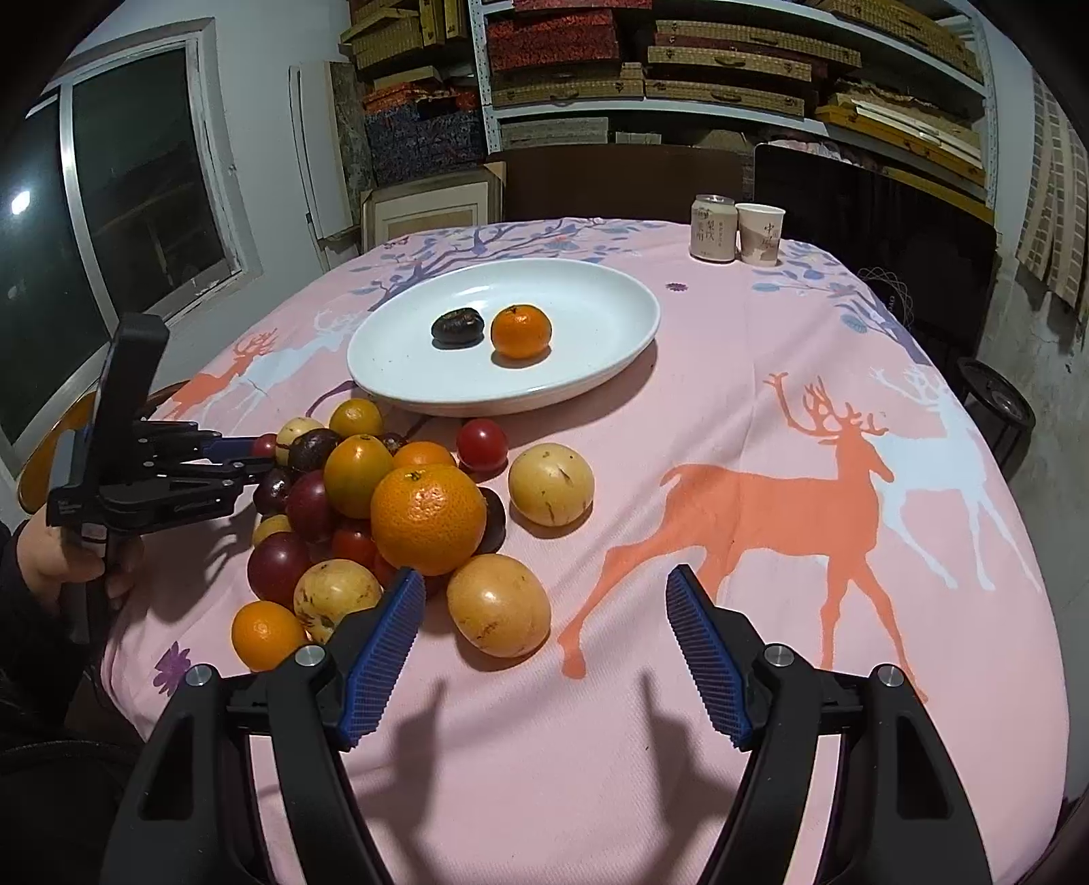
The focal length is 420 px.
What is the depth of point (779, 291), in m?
0.407
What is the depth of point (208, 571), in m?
0.192
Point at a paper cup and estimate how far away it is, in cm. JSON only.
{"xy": [761, 233], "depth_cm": 44.8}
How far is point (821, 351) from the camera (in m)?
0.292
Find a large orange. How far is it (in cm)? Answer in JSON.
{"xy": [427, 509], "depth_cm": 14.5}
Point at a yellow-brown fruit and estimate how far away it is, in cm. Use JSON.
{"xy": [499, 604], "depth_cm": 14.2}
